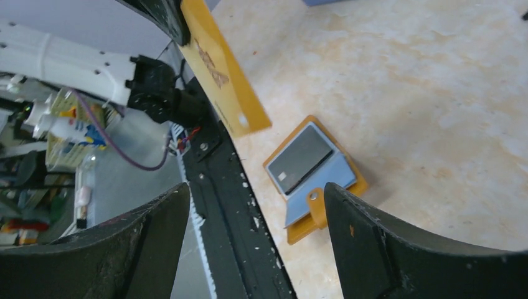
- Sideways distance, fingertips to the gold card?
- left: 1.1 inches
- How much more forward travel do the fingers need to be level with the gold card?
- 2.6 inches
